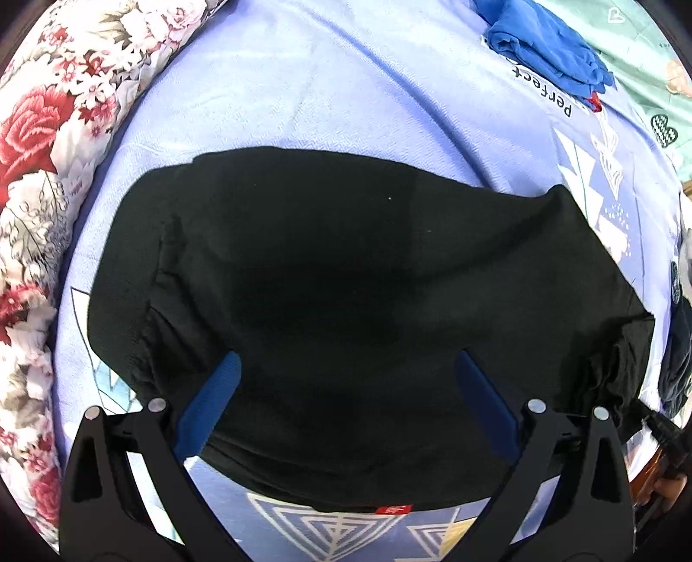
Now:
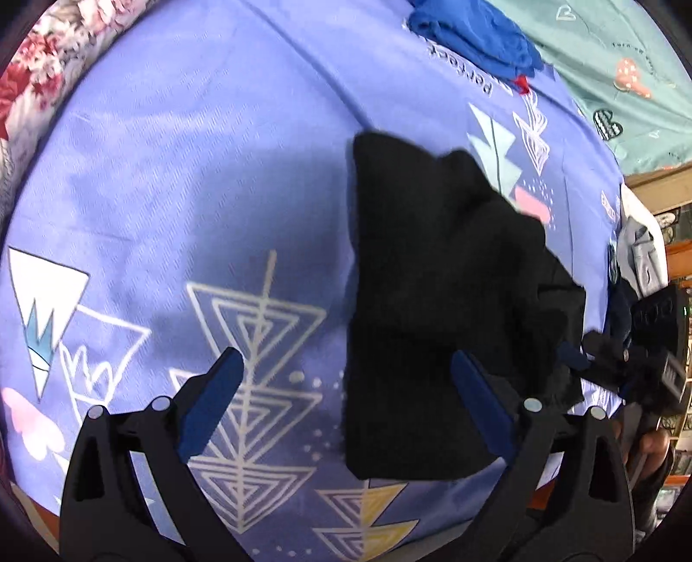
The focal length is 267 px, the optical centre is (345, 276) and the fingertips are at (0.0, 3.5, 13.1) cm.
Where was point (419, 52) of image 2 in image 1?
[504, 74]
